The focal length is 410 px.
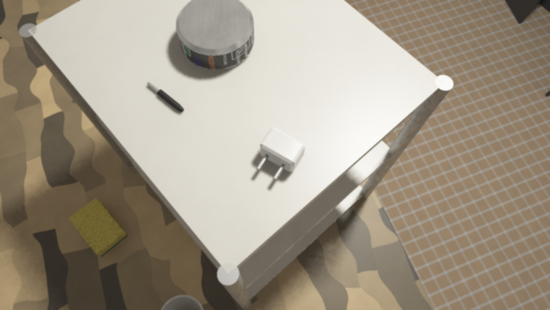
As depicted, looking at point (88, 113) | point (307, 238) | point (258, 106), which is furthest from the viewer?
point (307, 238)

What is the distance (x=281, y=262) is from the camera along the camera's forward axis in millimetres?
760

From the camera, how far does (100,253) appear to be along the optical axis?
756 mm

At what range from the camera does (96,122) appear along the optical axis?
666 mm

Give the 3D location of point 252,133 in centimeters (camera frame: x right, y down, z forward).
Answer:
(-2.4, -2.3, 43.3)

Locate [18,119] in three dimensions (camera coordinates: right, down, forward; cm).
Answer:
(-54.9, -7.7, 88.1)

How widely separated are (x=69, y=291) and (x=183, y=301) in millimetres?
233

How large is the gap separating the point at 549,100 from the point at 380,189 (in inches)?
36.70

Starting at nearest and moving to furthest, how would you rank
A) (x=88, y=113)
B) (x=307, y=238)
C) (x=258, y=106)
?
(x=258, y=106)
(x=88, y=113)
(x=307, y=238)

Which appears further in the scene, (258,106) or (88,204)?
(88,204)

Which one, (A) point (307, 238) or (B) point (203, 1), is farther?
(A) point (307, 238)

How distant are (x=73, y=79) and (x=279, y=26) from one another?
0.241m

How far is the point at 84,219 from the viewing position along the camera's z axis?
773 millimetres

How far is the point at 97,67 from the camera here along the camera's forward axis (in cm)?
46.1

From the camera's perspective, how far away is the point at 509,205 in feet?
5.527

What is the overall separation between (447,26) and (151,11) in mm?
1909

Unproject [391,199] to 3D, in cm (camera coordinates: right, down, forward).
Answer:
(47.7, 18.2, 168.2)

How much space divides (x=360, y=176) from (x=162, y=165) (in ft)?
1.053

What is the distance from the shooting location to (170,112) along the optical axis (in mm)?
441

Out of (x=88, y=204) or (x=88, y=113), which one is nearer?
(x=88, y=113)

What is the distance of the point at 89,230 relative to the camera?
0.764 metres

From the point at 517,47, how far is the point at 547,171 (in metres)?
0.650

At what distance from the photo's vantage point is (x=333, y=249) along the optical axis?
788 mm
